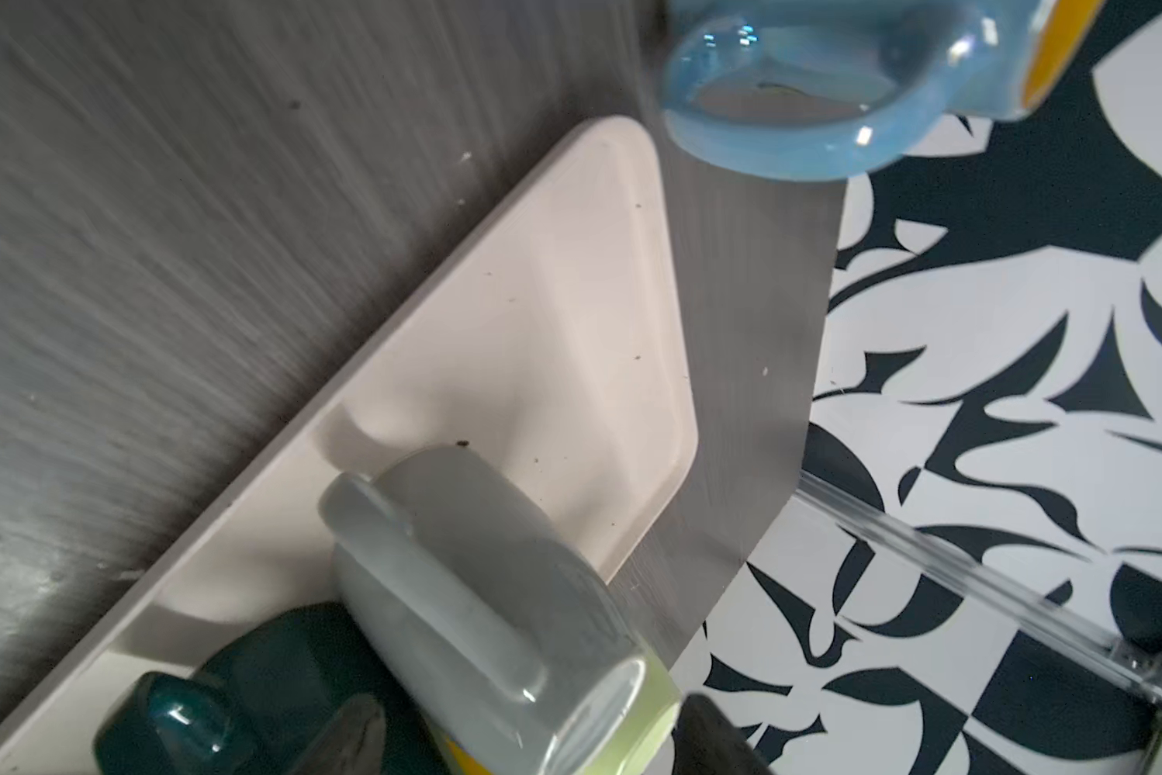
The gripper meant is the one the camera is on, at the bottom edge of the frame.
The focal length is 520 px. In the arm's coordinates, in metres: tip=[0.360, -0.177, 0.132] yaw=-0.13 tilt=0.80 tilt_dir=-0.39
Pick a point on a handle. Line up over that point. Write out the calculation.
Handle: pixel (362, 517)
Going straight down, the gripper lands at: (267, 451)
Error right in the image ~ 0.012 m
Error up in the image ~ -0.015 m
Image right, in the arm's axes = (cos(yaw), sin(yaw)) = (cos(-0.13), sin(-0.13)) = (0.992, -0.130)
Image up, in the arm's axes = (-sin(yaw), cos(yaw)) = (0.130, 0.992)
Move = error right * image right + error up * image up = 0.012 * (0.992, -0.130) + (-0.015) * (0.130, 0.992) = (0.010, -0.016) m
New position = tip + move = (0.360, -0.177) + (0.010, -0.016) = (0.370, -0.193) m
Length of the move = sqrt(0.010**2 + (-0.016)**2) = 0.019 m
Lined up already (within 0.02 m)? 0.019 < 0.02, so yes
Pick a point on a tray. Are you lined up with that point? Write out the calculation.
Tray: pixel (528, 358)
Going straight down, the gripper lands at: (267, 451)
Error right in the image ~ 0.106 m
Error up in the image ~ -0.012 m, ignoring height (the point only appears above the landing spot because of the viewpoint)
Image right, in the arm's axes = (cos(yaw), sin(yaw)) = (cos(-0.13), sin(-0.13)) = (0.992, -0.130)
Image up, in the arm's axes = (-sin(yaw), cos(yaw)) = (0.130, 0.992)
Move = error right * image right + error up * image up = 0.106 * (0.992, -0.130) + (-0.012) * (0.130, 0.992) = (0.104, -0.026) m
New position = tip + move = (0.360, -0.177) + (0.104, -0.026) = (0.464, -0.203) m
Length of the move = sqrt(0.104**2 + (-0.026)**2) = 0.107 m
Lined up (within 0.02 m)? 0.107 >= 0.02, so no
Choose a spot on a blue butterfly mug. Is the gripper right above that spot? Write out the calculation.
Blue butterfly mug: pixel (812, 77)
Going straight down, the gripper lands at: (267, 451)
Error right in the image ~ 0.163 m
Error up in the image ~ 0.082 m
Image right, in the arm's axes = (cos(yaw), sin(yaw)) = (cos(-0.13), sin(-0.13)) = (0.992, -0.130)
Image up, in the arm's axes = (-sin(yaw), cos(yaw)) = (0.130, 0.992)
Move = error right * image right + error up * image up = 0.163 * (0.992, -0.130) + 0.082 * (0.130, 0.992) = (0.172, 0.060) m
New position = tip + move = (0.360, -0.177) + (0.172, 0.060) = (0.532, -0.117) m
Length of the move = sqrt(0.172**2 + 0.060**2) = 0.182 m
Lined up (within 0.02 m)? 0.182 >= 0.02, so no
